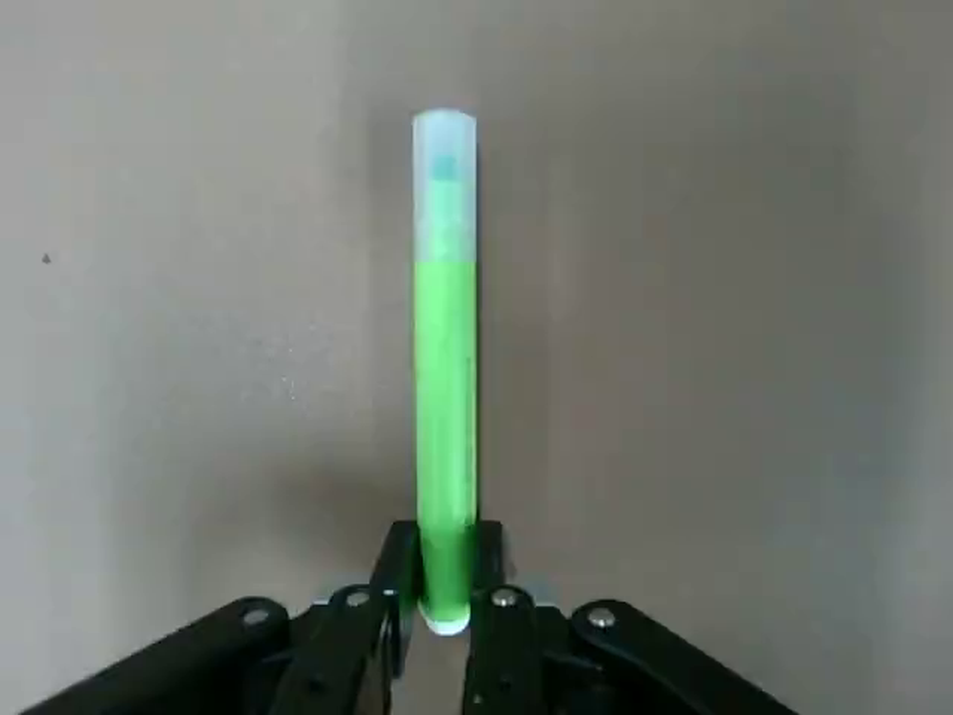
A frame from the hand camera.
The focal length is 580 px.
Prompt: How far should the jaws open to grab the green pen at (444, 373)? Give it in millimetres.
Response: I'd estimate 16 mm.

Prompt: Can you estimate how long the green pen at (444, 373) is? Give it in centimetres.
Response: Somewhere around 12.7 cm.

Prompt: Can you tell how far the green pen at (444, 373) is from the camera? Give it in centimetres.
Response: It's roughly 13.8 cm from the lens.

